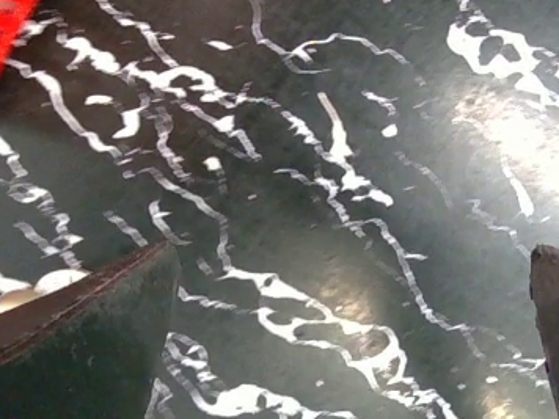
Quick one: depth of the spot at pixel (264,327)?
Roughly 31.7 centimeters from the viewpoint.
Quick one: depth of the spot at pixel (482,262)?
Roughly 29.3 centimeters from the viewpoint.
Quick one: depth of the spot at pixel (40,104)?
Roughly 33.1 centimeters from the viewpoint.
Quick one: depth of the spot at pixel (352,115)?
Roughly 29.9 centimeters from the viewpoint.
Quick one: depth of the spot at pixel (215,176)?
Roughly 31.5 centimeters from the viewpoint.
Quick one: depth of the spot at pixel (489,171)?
Roughly 28.8 centimeters from the viewpoint.
